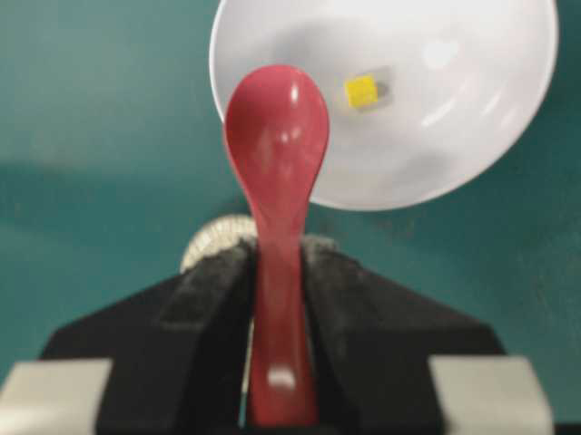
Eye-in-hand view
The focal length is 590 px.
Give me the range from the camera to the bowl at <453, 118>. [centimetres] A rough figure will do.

30 centimetres.

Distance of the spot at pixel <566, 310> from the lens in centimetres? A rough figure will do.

28 centimetres.

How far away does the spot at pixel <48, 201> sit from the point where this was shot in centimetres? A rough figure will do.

37 centimetres.

